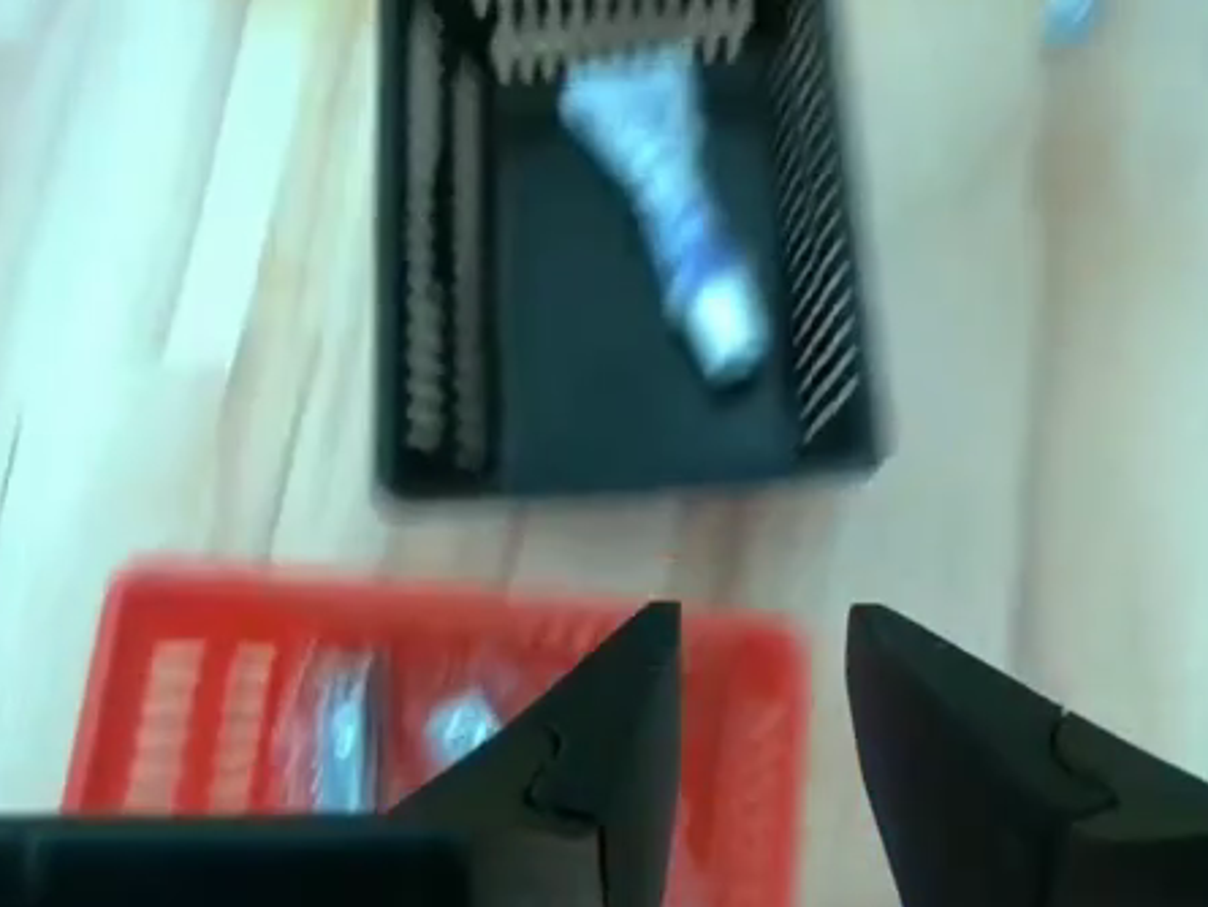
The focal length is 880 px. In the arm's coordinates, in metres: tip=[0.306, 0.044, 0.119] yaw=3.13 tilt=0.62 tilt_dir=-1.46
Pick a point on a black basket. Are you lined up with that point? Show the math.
Black basket: pixel (546, 397)
Spot straight below the gripper: (771, 688)
Offset right in the picture ~ -0.061 m
Offset up in the picture ~ 0.082 m
Picture right, in the arm's axes = (cos(yaw), sin(yaw)) = (cos(3.13), sin(3.13)) = (-1.000, 0.012)
Picture up, in the arm's axes = (-sin(yaw), cos(yaw)) = (-0.012, -1.000)
Move = offset right * picture right + offset up * picture up = -0.061 * (-1.000, 0.012) + 0.082 * (-0.012, -1.000) = (0.060, -0.083) m
Target = tip + move = (0.306, 0.044) + (0.060, -0.083) = (0.366, -0.039) m
Length of the move = sqrt(0.060**2 + (-0.083)**2) = 0.102 m
Lined up (within 0.02 m)? 0.102 >= 0.02, so no
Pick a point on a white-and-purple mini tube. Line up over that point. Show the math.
White-and-purple mini tube: pixel (631, 96)
Spot straight below the gripper: (771, 688)
Offset right in the picture ~ -0.035 m
Offset up in the picture ~ 0.167 m
Picture right, in the arm's axes = (cos(yaw), sin(yaw)) = (cos(3.13), sin(3.13)) = (-1.000, 0.012)
Picture up, in the arm's axes = (-sin(yaw), cos(yaw)) = (-0.012, -1.000)
Move = offset right * picture right + offset up * picture up = -0.035 * (-1.000, 0.012) + 0.167 * (-0.012, -1.000) = (0.033, -0.167) m
Target = tip + move = (0.306, 0.044) + (0.033, -0.167) = (0.339, -0.123) m
Length of the move = sqrt(0.033**2 + (-0.167)**2) = 0.170 m
Lined up to begin with (within 0.02 m)? 0.170 >= 0.02, so no
